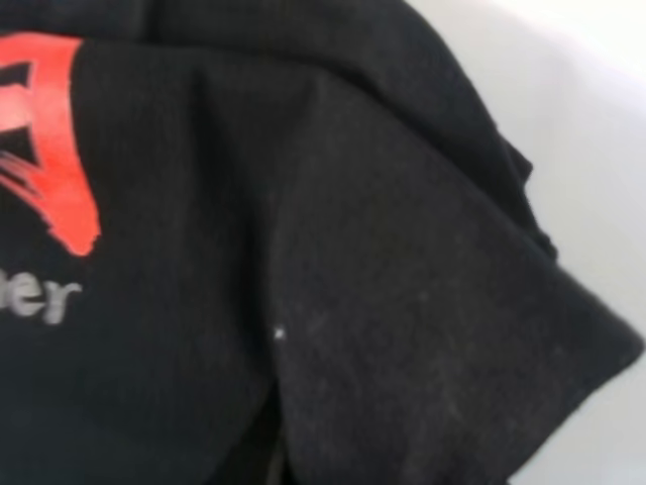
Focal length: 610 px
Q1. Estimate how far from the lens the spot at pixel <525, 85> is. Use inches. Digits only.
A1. 5.7

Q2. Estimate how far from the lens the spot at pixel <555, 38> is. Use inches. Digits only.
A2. 5.5

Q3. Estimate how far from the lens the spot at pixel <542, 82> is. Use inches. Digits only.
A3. 5.6

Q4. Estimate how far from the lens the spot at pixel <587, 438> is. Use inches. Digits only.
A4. 6.5

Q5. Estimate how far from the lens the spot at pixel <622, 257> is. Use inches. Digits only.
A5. 6.0

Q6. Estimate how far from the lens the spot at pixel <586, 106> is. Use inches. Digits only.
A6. 5.7

